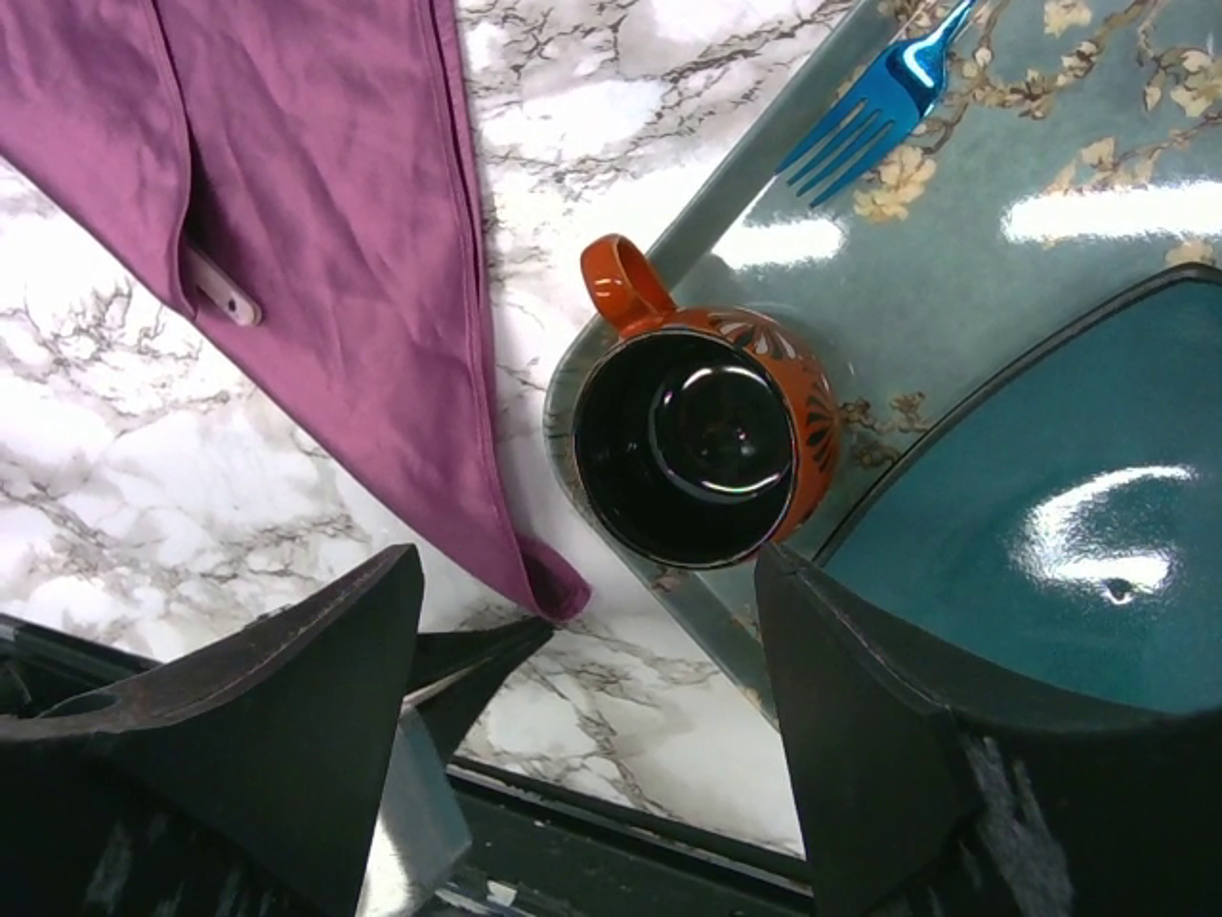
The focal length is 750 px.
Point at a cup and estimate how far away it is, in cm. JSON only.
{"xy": [707, 428], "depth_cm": 26.0}
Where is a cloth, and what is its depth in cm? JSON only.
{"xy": [287, 134], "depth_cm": 33.0}
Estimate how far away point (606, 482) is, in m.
0.24
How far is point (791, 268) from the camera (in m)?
0.26
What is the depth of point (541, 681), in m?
0.34
